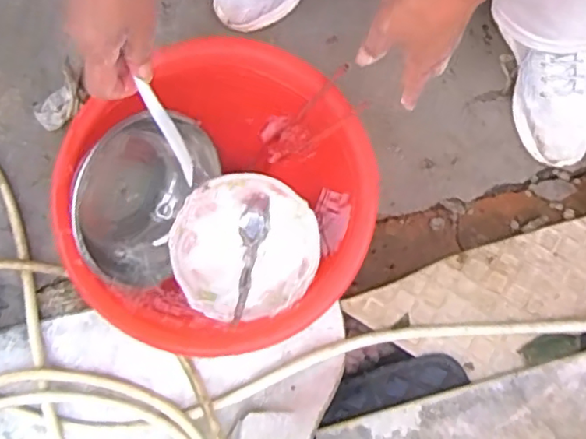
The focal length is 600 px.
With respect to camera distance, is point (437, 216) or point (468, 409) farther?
point (437, 216)

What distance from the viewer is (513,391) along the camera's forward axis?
725mm

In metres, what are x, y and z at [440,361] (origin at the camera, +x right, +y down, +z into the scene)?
(0.183, 0.176, 0.745)

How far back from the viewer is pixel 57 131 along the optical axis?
0.829 m

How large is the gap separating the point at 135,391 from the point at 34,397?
0.118 meters

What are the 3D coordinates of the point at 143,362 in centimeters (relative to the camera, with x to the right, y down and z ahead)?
(-18.4, 17.6, 74.0)

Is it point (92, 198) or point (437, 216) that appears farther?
point (437, 216)

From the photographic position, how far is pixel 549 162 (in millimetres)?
796

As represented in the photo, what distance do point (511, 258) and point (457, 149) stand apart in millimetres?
161

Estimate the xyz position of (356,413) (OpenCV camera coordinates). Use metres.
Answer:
(0.078, 0.238, 0.734)

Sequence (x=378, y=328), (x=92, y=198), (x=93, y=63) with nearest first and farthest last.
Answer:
(x=93, y=63) < (x=92, y=198) < (x=378, y=328)

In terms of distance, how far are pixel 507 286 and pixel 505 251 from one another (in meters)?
0.045

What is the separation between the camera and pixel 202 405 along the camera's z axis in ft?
2.429

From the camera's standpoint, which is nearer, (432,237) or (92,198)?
(92,198)

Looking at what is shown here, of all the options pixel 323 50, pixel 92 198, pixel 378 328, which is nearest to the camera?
pixel 92 198

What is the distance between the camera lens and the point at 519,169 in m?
0.810

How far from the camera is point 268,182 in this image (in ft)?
2.376

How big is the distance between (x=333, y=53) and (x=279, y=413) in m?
0.481

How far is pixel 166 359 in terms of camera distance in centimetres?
75.1

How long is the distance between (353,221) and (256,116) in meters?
0.179

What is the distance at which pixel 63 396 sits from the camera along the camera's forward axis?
72.6 centimetres

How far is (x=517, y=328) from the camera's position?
2.471ft

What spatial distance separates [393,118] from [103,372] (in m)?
0.498
